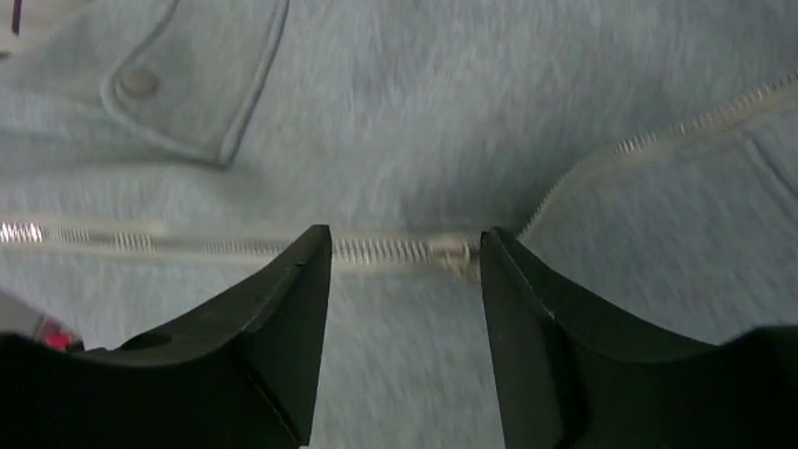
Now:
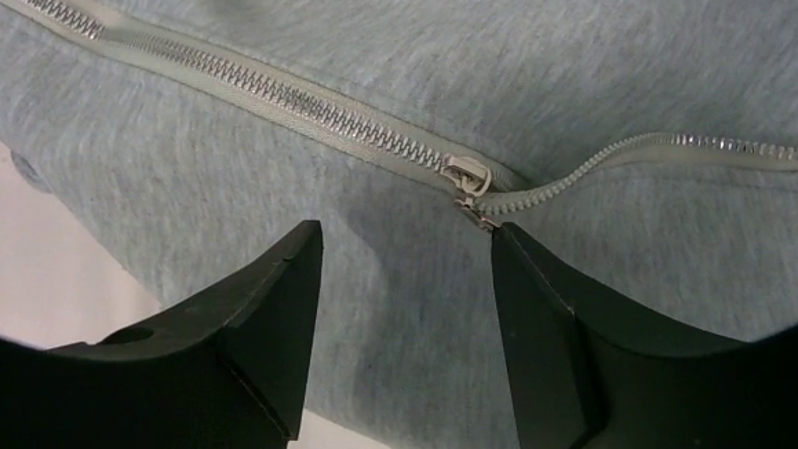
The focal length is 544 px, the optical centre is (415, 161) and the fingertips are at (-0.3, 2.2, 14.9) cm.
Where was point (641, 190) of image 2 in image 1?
[615, 202]
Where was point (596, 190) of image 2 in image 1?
[576, 218]
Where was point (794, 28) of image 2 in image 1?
[673, 16]
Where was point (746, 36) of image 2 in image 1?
[642, 40]
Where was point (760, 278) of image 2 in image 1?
[741, 231]
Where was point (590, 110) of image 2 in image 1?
[537, 157]
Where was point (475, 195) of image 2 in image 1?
[461, 268]
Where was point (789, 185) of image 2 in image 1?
[727, 143]
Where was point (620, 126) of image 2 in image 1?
[571, 157]
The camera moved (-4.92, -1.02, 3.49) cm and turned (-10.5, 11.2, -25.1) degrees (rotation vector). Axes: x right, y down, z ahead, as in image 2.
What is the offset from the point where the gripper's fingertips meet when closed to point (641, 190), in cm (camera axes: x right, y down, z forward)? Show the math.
Match in image 1: (615, 202)
Lens distortion: small
Without the rotation = (615, 202) rotated by (10.5, -11.2, 25.1) degrees = (490, 160)
Parallax in x = 490 − 641 = -151 px
Pixels from centre = 490 − 415 = 75 px
Depth = (focal length × move right − pixels from centre × move ahead) ÷ parallax = (544 × (-4.92) − 75 × 3.49) ÷ (-151) = (-2676.48 − 261.75) ÷ (-151) = -2938.23 ÷ (-151) = 19.5 cm
Right of the camera = (x − centre x) × depth ÷ focal length = (641 − 415) × 19.5 ÷ 544 = 8.1 cm
Down from the camera = (y − centre y) × depth ÷ focal length = (190 − 161) × 19.5 ÷ 544 = 1.0 cm
Offset = (right, down, depth) − fingertips = (8.1, 1.0, 19.5) − (-0.3, 2.2, 14.9) = (8.4, -1.2, 4.6) cm
If I closed now, would that point be between the fingertips? no
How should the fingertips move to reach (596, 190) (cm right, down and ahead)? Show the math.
Match in image 1: (576, 218)
Lens distortion: small
Without the rotation = (576, 218) rotated by (10.5, -11.2, 25.1) degrees = (451, 158)
Parallax in x = 451 − 596 = -145 px
Pixels from centre = 451 − 415 = 36 px
Depth = (focal length × move right − pixels from centre × move ahead) ÷ parallax = (544 × (-4.92) − 36 × 3.49) ÷ (-145) = (-2676.48 − 125.64) ÷ (-145) = -2802.12 ÷ (-145) = 19.3 cm
Right of the camera = (x − centre x) × depth ÷ focal length = (596 − 415) × 19.3 ÷ 544 = 6.4 cm
Down from the camera = (y − centre y) × depth ÷ focal length = (190 − 161) × 19.3 ÷ 544 = 1.0 cm
Offset = (right, down, depth) − fingertips = (6.4, 1.0, 19.3) − (-0.3, 2.2, 14.9) = (6.7, -1.2, 4.4) cm
If I closed now, would that point be between the fingertips? no
